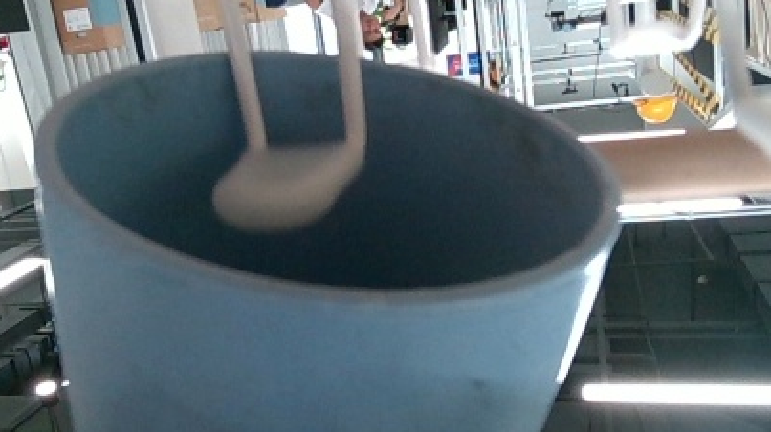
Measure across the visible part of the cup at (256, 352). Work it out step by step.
Physical size ≈ 6.2 cm
Opposite edges: (62, 352), (572, 352)
Size in pixels = 572 - 62 = 510 px
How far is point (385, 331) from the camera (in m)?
0.071
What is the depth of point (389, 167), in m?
0.128
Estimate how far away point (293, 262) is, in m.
0.138
